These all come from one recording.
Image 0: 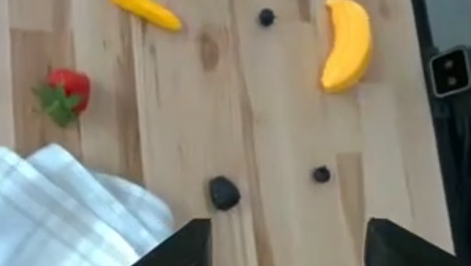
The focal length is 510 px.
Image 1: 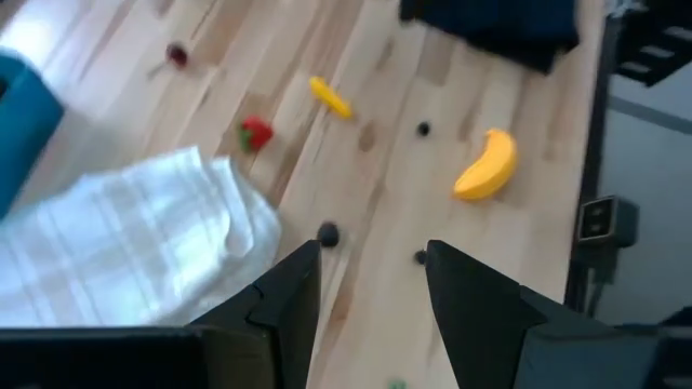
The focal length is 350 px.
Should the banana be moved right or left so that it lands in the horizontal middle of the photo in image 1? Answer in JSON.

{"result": "left"}

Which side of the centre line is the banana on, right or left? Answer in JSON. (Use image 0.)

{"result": "right"}

